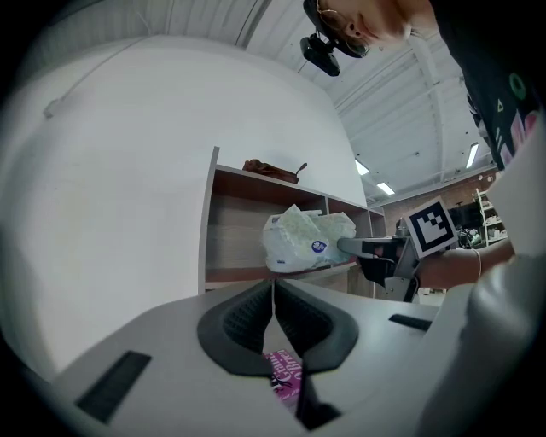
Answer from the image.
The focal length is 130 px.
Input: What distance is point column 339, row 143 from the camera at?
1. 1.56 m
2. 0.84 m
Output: 2
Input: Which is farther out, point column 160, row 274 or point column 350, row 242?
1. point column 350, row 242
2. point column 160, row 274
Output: 2
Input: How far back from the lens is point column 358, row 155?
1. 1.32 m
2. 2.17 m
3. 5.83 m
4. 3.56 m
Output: 2
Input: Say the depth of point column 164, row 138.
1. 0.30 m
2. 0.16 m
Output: 1
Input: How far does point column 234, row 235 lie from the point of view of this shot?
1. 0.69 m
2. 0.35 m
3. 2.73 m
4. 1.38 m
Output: 2
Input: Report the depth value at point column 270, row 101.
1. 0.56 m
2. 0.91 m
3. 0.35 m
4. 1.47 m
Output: 1
